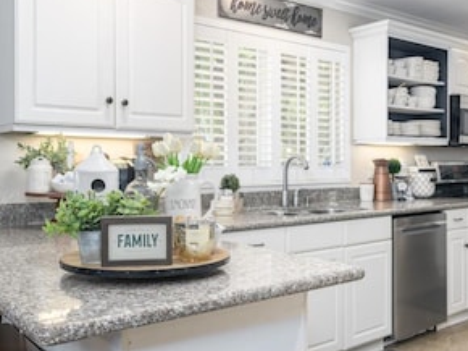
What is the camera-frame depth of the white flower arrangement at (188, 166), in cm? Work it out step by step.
Edges: (151, 154), (219, 154)
Physical size across the view ~ 19.9 cm
Size in pixels = 219 - 151 = 68 px
Focal length ~ 550 px
Depth = focal length * physical size / size in pixels = 550 * 19.9 / 68 = 161.0 cm
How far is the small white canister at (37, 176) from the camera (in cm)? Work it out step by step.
Edges: (39, 157), (39, 194)
Physical size across the view ~ 18.6 cm
Size in pixels = 194 - 157 = 37 px
Depth = focal length * physical size / size in pixels = 550 * 18.6 / 37 = 276.5 cm
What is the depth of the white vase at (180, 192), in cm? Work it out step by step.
Edges: (182, 171), (182, 218)
Physical size across the view ~ 13.4 cm
Size in pixels = 218 - 171 = 47 px
Depth = focal length * physical size / size in pixels = 550 * 13.4 / 47 = 156.8 cm
